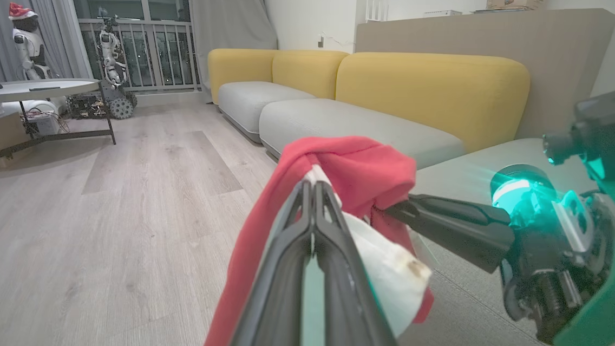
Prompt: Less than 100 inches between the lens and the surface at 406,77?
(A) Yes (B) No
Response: (A) Yes

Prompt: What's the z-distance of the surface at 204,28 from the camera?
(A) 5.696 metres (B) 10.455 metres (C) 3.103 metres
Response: (C) 3.103 metres

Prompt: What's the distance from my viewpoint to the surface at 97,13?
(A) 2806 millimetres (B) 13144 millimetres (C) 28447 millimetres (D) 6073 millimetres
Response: (A) 2806 millimetres

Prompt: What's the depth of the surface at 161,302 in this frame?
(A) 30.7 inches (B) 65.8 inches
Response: (A) 30.7 inches

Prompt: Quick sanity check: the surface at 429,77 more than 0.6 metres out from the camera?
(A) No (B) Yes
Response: (B) Yes

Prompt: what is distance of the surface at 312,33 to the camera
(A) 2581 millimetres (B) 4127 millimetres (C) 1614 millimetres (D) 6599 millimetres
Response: (A) 2581 millimetres

